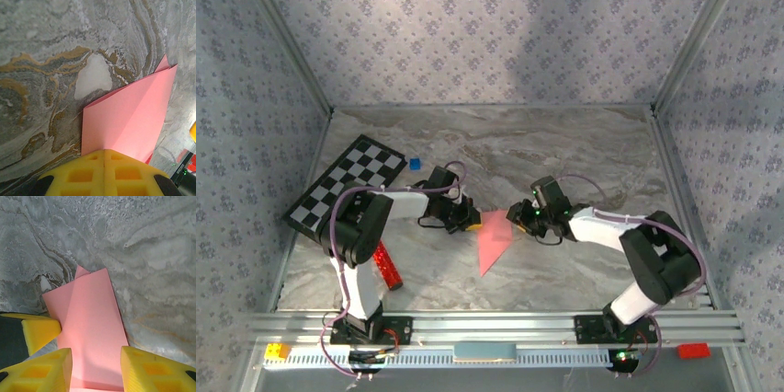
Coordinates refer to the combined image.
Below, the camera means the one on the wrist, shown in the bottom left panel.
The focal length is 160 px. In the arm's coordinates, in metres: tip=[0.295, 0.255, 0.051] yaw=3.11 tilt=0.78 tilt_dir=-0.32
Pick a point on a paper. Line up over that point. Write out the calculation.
Paper: at (90, 331)
Where the gripper would land: (128, 333)
Offset right in the image: about -0.040 m
Offset up in the image: about -0.010 m
Image right, in the arm's axes = (cos(yaw), sin(yaw)) = (cos(3.11), sin(3.11)) = (-1.000, 0.032)
Image up, in the arm's axes = (-sin(yaw), cos(yaw)) = (-0.032, -1.000)
Move = offset right * image right + offset up * image up = -0.040 * (-1.000, 0.032) + (-0.010) * (-0.032, -1.000) = (0.040, 0.009) m
New position = tip + move = (0.295, 0.255) + (0.040, 0.009) = (0.335, 0.264) m
Distance to move = sqrt(0.040^2 + 0.009^2) = 0.041 m
Lined up to begin with (within 0.02 m)? 0.041 >= 0.02, so no
